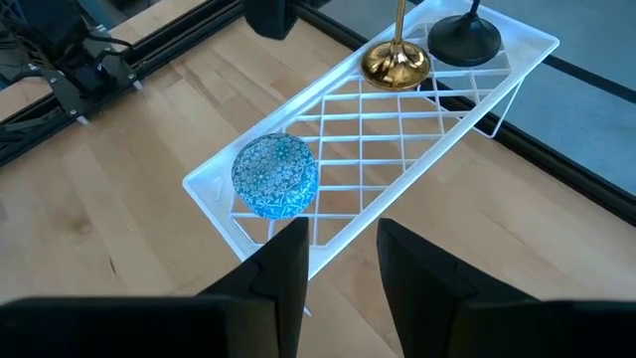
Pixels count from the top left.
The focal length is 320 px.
Input: how much do we shift the wrist sideways to center the fingers on the blue patterned round bowl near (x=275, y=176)
(in centimeters) Return JSON. Count right as positive.
Output: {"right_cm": -4.0}
Input: How far away along the pointing direction is the blue patterned round bowl from the gripper fingertips, in centimeters? Return JSON.
Output: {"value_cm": 11.9}
